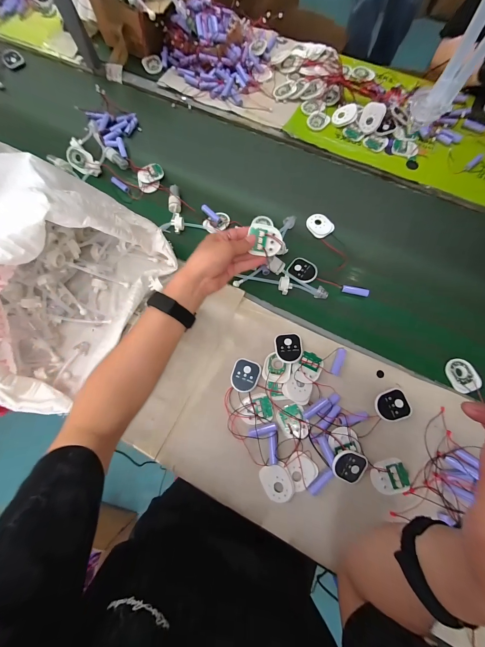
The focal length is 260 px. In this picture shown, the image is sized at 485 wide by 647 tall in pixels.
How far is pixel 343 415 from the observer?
427 millimetres

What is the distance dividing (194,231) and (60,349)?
14.54 inches

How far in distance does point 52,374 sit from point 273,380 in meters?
0.410

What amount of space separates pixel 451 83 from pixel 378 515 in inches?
20.21

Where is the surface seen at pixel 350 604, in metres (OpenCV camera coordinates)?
(0.134, 0.348, 0.316)

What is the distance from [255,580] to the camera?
0.421m

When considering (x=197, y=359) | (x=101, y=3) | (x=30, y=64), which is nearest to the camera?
(x=197, y=359)

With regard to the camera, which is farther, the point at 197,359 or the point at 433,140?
the point at 433,140

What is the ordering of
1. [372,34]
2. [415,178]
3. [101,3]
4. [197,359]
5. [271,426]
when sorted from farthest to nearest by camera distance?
1. [372,34]
2. [101,3]
3. [415,178]
4. [197,359]
5. [271,426]

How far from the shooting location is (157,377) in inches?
14.30

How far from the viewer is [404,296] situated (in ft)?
2.184

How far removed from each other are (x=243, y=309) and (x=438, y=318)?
61.5 cm

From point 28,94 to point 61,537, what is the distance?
1.279 meters

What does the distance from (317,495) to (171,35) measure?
1142mm

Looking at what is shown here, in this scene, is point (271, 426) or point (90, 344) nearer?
point (271, 426)

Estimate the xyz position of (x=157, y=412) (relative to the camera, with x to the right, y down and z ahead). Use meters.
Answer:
(-0.153, 0.160, 0.462)

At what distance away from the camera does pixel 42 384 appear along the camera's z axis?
16.72 inches

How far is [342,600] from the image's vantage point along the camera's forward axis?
1.093 ft

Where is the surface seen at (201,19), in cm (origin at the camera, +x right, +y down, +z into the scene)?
(-10.7, -80.0, 67.2)

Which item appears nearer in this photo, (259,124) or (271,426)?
(271,426)

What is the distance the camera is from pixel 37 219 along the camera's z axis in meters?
0.318

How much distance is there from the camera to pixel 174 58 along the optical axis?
28.27 inches

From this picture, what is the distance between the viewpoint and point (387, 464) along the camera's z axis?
1.361ft
